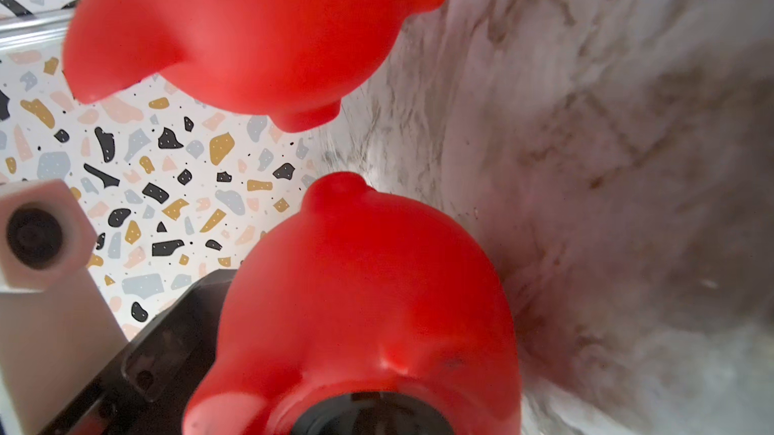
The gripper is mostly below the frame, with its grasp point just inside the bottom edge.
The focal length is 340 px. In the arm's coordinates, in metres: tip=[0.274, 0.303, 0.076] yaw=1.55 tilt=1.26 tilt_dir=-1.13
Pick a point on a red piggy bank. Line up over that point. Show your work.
Red piggy bank: at (264, 23)
Going straight down, the gripper lands at: (375, 433)
Offset right in the picture ≈ -0.076 m
Offset up in the picture ≈ 0.071 m
Picture right, in the arm's axes = (cos(yaw), sin(yaw)) = (cos(1.55), sin(1.55)) = (0.021, 1.000)
Picture up, in the arm's axes = (-sin(yaw), cos(yaw)) = (-1.000, 0.021)
Move = offset right × picture right + offset up × picture up = -0.076 × (0.021, 1.000) + 0.071 × (-1.000, 0.021) = (-0.073, -0.075) m
New position = tip + move = (0.274, 0.303) + (-0.073, -0.075) = (0.201, 0.228) m
Distance to move = √((-0.073)² + (-0.075)²) = 0.105 m
Lined up before the move (within 0.02 m)? 0.105 ≥ 0.02, so no
